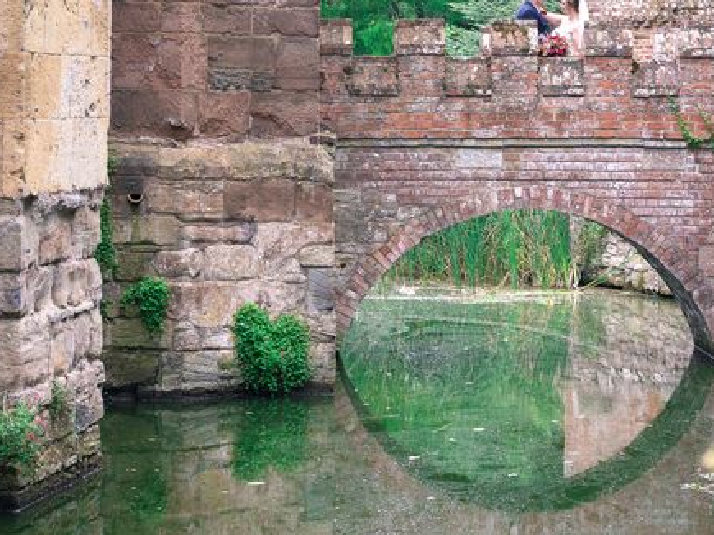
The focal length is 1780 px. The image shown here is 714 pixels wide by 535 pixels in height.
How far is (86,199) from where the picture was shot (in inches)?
376

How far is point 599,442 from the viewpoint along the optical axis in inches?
459

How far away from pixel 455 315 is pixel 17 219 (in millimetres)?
9865

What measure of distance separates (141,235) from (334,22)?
2766mm

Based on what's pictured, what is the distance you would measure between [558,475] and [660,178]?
5.06 meters

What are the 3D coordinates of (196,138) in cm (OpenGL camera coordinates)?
(-113, 91, -1260)

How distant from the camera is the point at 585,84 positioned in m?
14.8

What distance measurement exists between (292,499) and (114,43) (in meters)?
4.24

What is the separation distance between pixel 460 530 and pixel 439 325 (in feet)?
28.3

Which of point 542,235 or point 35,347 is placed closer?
point 35,347

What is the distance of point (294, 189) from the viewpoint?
12.7m

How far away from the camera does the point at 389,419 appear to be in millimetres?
12439

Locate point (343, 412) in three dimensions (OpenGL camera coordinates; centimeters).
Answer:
(-9, -103, -1257)

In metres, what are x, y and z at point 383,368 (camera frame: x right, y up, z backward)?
(0.22, -0.86, -15.10)

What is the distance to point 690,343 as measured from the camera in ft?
53.8

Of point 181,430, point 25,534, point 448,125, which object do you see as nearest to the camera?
point 25,534

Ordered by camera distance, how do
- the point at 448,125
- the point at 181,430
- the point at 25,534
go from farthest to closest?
the point at 448,125 → the point at 181,430 → the point at 25,534

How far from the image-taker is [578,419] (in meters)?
12.6

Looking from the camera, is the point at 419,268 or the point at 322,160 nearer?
the point at 322,160

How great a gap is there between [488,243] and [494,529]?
37.3 feet

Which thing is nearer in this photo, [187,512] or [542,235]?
[187,512]

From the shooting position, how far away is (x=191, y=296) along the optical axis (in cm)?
1261

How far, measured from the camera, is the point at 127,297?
12.6 meters
